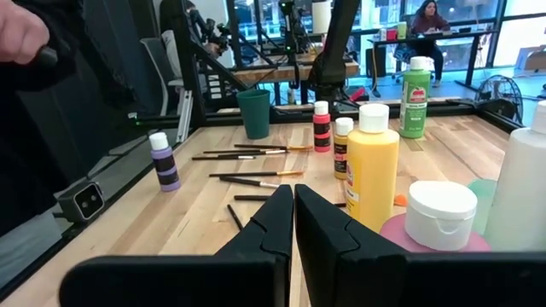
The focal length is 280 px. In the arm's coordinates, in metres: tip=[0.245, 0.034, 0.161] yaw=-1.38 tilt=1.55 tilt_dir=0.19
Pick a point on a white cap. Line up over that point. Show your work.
White cap: at (374, 111)
Where the gripper would land: below the picture
Error right in the picture ~ 0.084 m
Error up in the picture ~ 0.161 m
Picture right, in the arm's axes = (cos(yaw), sin(yaw)) = (cos(-1.38), sin(-1.38)) = (0.190, -0.982)
Picture up, in the arm's axes = (-sin(yaw), cos(yaw)) = (0.982, 0.190)
Move = error right * picture right + error up * picture up = 0.084 * (0.190, -0.982) + 0.161 * (0.982, 0.190) = (0.174, -0.052) m
Goal = tip + move = (0.245, 0.034) + (0.174, -0.052) = (0.419, -0.018) m
Length of the move = sqrt(0.174**2 + (-0.052)**2) = 0.182 m
Lined up to begin with (within 0.02 m)? 0.182 >= 0.02, so no
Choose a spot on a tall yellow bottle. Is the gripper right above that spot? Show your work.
Tall yellow bottle: at (374, 141)
Where the gripper would land: below the picture
Error right in the picture ~ 0.081 m
Error up in the picture ~ 0.149 m
Picture right, in the arm's axes = (cos(yaw), sin(yaw)) = (cos(-1.38), sin(-1.38)) = (0.190, -0.982)
Picture up, in the arm's axes = (-sin(yaw), cos(yaw)) = (0.982, 0.190)
Move = error right * picture right + error up * picture up = 0.081 * (0.190, -0.982) + 0.149 * (0.982, 0.190) = (0.162, -0.051) m
Goal = tip + move = (0.245, 0.034) + (0.162, -0.051) = (0.407, -0.017) m
Length of the move = sqrt(0.162**2 + (-0.051)**2) = 0.170 m
Lined up (within 0.02 m)? 0.170 >= 0.02, so no
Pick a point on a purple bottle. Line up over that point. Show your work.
Purple bottle: at (162, 150)
Where the gripper would land: below the picture
Error right in the picture ~ -0.203 m
Error up in the picture ~ 0.331 m
Picture right, in the arm's axes = (cos(yaw), sin(yaw)) = (cos(-1.38), sin(-1.38)) = (0.190, -0.982)
Picture up, in the arm's axes = (-sin(yaw), cos(yaw)) = (0.982, 0.190)
Move = error right * picture right + error up * picture up = -0.203 * (0.190, -0.982) + 0.331 * (0.982, 0.190) = (0.286, 0.262) m
Goal = tip + move = (0.245, 0.034) + (0.286, 0.262) = (0.531, 0.296) m
Length of the move = sqrt(0.286**2 + 0.262**2) = 0.388 m
Lined up to begin with (within 0.02 m)? 0.388 >= 0.02, so no
